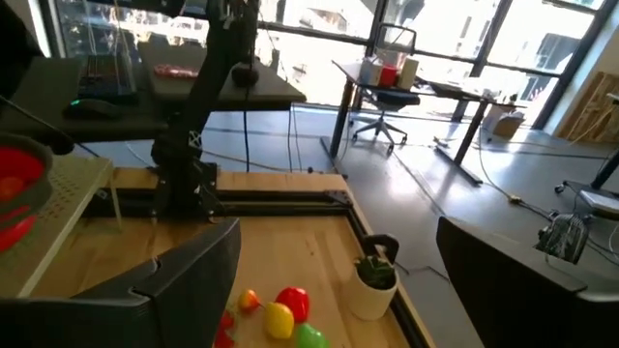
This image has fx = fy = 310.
Which direction, right or left, in the camera's frame, would you tell someone to slide the gripper so it sits level with the potted plant side to side? Answer: right
Nudging the potted plant sideways with fingers on its left side in the camera's view: away from the gripper or toward the gripper? Answer: away from the gripper
